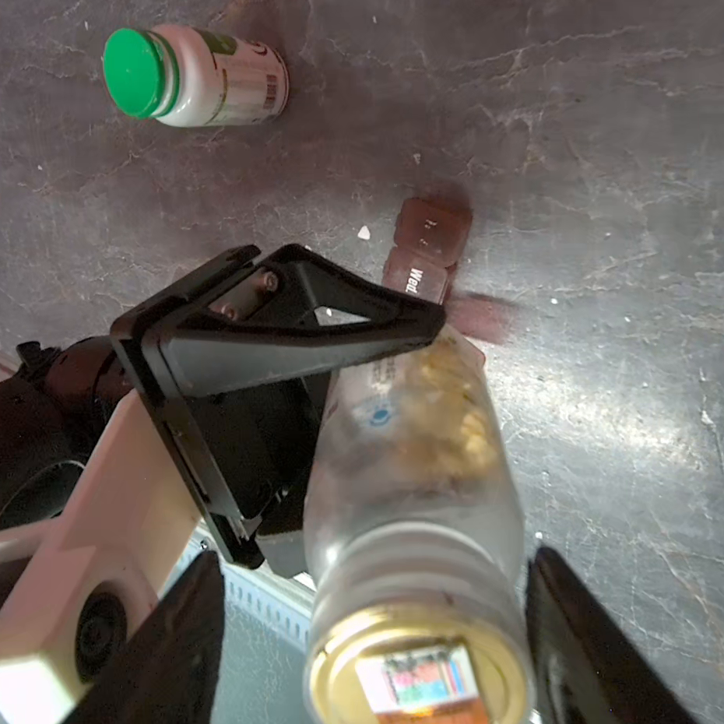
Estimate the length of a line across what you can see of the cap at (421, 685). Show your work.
Actual size ≈ 3.7 cm
Edge pixels: (306, 685), (528, 685)
Apparent size = 528 − 306 = 222 px
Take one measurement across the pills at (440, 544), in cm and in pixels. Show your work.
Actual size ≈ 4.7 cm
Edge pixels: (304, 546), (525, 544)
Apparent size = √((525 − 304)² + (546 − 544)²) = 221 px
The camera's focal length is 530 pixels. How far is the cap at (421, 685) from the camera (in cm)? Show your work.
Depth = focal length × actual size / apparent size = 530 × 3.7 / 222 = 8.8 cm
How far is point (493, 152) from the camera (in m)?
0.299
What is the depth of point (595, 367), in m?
0.299
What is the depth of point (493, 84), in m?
0.290
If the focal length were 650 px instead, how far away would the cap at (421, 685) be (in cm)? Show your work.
Depth = focal length × actual size / apparent size = 650 × 3.7 / 222 = 10.8 cm
